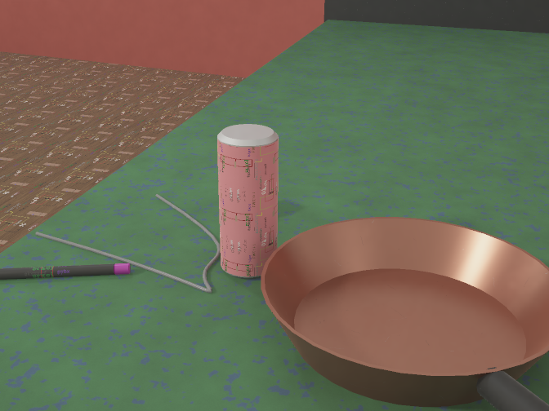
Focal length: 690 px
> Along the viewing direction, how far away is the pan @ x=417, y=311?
578 millimeters
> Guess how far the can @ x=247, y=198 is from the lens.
596 millimeters
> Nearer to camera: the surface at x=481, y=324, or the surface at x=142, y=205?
The surface at x=481, y=324
